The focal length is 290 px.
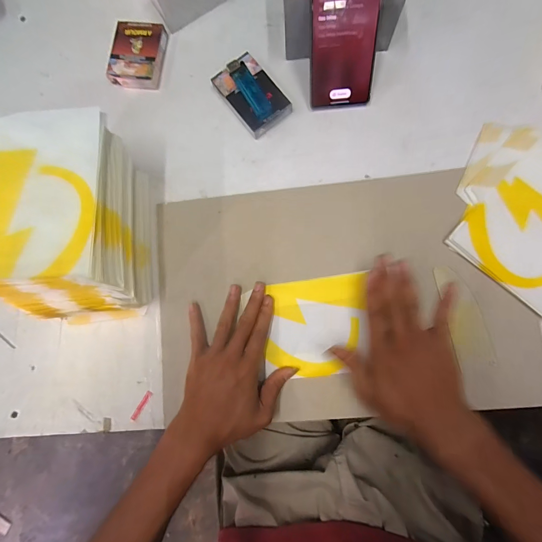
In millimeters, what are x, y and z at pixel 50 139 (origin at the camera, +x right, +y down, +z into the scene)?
(-224, -134, 296)

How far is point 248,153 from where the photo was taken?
0.381m

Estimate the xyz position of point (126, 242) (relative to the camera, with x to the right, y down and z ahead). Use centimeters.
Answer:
(-15.8, -3.1, 31.7)

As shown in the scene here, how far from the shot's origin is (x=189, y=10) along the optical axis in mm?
394

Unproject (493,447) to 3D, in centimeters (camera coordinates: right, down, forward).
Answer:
(18.6, 14.7, 24.3)

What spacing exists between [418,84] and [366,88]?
7.2 centimetres

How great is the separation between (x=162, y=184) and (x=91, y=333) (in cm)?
21.4

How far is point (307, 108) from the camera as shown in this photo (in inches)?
14.96

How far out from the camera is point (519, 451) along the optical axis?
3.144 ft

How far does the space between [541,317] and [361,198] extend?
0.785ft

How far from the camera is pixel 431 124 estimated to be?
1.192ft

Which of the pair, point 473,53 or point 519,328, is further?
point 473,53

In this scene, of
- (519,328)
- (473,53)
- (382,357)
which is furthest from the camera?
(473,53)

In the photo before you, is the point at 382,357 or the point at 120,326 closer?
the point at 382,357

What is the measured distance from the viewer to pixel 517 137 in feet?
1.142

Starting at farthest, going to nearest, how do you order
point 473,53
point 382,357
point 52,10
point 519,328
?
point 52,10, point 473,53, point 519,328, point 382,357

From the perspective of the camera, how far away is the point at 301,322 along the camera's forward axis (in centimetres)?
34.9

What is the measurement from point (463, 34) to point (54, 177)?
0.513 m

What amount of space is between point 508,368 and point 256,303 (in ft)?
0.958

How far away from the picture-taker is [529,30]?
0.371 metres

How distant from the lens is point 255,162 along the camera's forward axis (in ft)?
1.247

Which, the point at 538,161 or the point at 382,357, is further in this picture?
the point at 538,161

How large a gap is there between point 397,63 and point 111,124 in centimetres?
38.8
